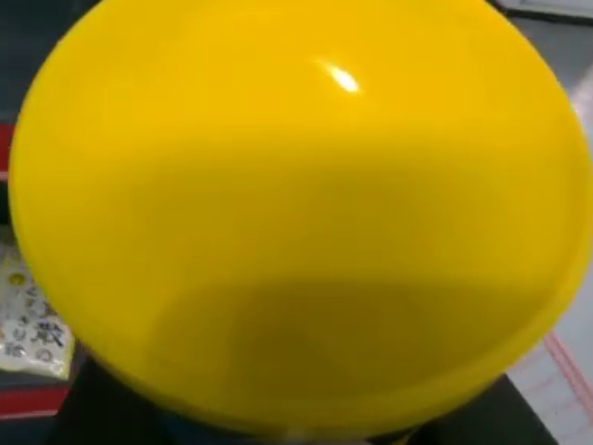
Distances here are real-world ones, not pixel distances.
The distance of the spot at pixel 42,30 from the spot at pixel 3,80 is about 10.3 centimeters.
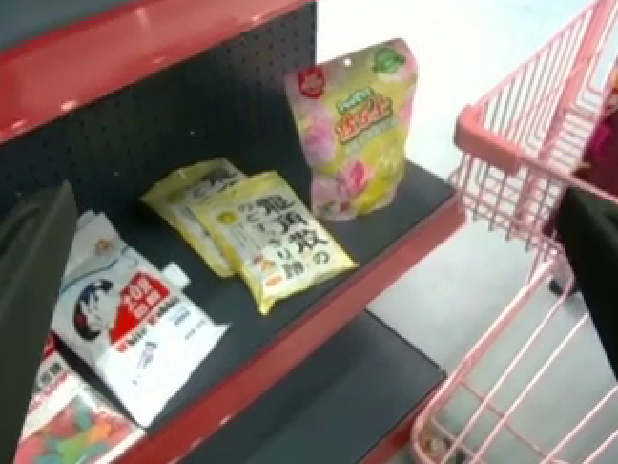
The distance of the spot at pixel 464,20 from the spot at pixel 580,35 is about 173.8 centimeters.
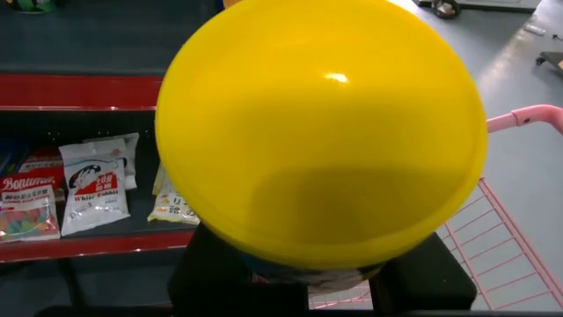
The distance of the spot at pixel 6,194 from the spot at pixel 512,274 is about 182.3 centimeters.
